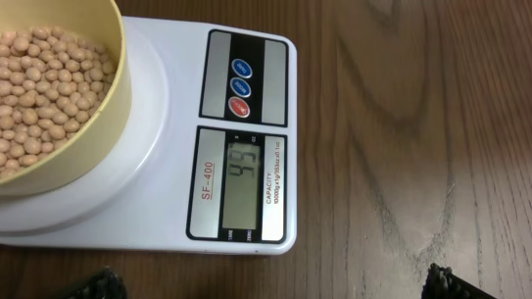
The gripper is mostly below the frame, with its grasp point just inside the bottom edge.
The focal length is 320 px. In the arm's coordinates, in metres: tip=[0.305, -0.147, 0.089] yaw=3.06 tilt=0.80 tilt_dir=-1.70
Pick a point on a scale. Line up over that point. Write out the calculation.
Scale: pixel (188, 190)
Spot straight below the gripper: (265, 289)
Offset right in the picture: about -0.044 m
Offset up in the picture: about 0.053 m
Picture right, in the arm's axes = (cos(yaw), sin(yaw)) = (cos(3.06), sin(3.06)) = (-0.997, 0.082)
Picture up, in the arm's axes = (-sin(yaw), cos(yaw)) = (-0.082, -0.997)
Move = offset right * picture right + offset up * picture up = -0.044 * (-0.997, 0.082) + 0.053 * (-0.082, -0.997) = (0.040, -0.056) m
Goal = tip + move = (0.305, -0.147) + (0.040, -0.056) = (0.345, -0.203) m
Distance to move = sqrt(0.040^2 + (-0.056)^2) = 0.069 m
Lined up to begin with (within 0.02 m)? 0.069 >= 0.02, so no
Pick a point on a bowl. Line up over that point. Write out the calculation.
Bowl: pixel (90, 18)
Spot straight below the gripper: (265, 289)
Offset right in the picture: about -0.097 m
Offset up in the picture: about 0.136 m
Picture right, in the arm's axes = (cos(yaw), sin(yaw)) = (cos(3.06), sin(3.06)) = (-0.997, 0.082)
Picture up, in the arm's axes = (-sin(yaw), cos(yaw)) = (-0.082, -0.997)
Move = offset right * picture right + offset up * picture up = -0.097 * (-0.997, 0.082) + 0.136 * (-0.082, -0.997) = (0.086, -0.144) m
Goal = tip + move = (0.305, -0.147) + (0.086, -0.144) = (0.391, -0.291) m
Distance to move = sqrt(0.086^2 + (-0.144)^2) = 0.168 m
Lined up to begin with (within 0.02 m)? 0.168 >= 0.02, so no
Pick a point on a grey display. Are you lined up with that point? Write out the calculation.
Grey display: pixel (242, 161)
Spot straight below the gripper: (265, 289)
Offset right in the picture: about -0.016 m
Offset up in the picture: about 0.073 m
Picture right, in the arm's axes = (cos(yaw), sin(yaw)) = (cos(3.06), sin(3.06)) = (-0.997, 0.082)
Picture up, in the arm's axes = (-sin(yaw), cos(yaw)) = (-0.082, -0.997)
Move = offset right * picture right + offset up * picture up = -0.016 * (-0.997, 0.082) + 0.073 * (-0.082, -0.997) = (0.010, -0.074) m
Goal = tip + move = (0.305, -0.147) + (0.010, -0.074) = (0.315, -0.221) m
Distance to move = sqrt(0.010^2 + (-0.074)^2) = 0.075 m
Lined up (within 0.02 m)? 0.075 >= 0.02, so no
